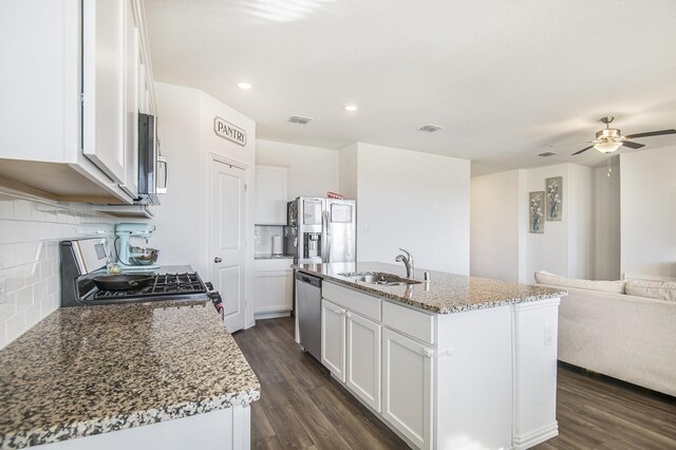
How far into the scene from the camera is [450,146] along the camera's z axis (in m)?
5.75

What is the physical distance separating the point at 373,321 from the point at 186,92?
303 cm

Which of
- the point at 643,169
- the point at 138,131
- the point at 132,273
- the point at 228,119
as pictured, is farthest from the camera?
the point at 643,169

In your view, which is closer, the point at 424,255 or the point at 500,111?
the point at 500,111

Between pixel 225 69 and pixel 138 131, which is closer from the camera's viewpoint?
pixel 138 131

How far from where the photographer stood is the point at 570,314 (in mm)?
3051

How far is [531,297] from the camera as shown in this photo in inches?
78.2

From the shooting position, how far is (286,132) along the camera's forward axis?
5047 millimetres

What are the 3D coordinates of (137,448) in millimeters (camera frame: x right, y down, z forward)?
(-410, 458, 696)

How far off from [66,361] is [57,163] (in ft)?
1.90

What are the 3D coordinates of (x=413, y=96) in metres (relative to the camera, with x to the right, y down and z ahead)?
(0.83, -1.41, 3.72)

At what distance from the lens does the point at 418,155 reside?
6191 mm

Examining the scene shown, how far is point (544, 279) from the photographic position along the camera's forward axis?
10.7 feet

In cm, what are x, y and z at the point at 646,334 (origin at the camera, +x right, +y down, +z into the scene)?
(238, 84, 262)

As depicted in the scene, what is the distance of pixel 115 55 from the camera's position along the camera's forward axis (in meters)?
0.98

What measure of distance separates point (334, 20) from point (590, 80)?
2573 mm

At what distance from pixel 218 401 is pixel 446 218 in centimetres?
625

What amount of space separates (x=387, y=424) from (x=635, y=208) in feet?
19.6

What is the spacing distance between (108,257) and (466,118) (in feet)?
13.6

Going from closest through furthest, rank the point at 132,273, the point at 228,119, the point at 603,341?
the point at 132,273 < the point at 603,341 < the point at 228,119

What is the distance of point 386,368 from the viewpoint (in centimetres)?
211

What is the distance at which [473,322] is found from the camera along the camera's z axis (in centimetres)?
185
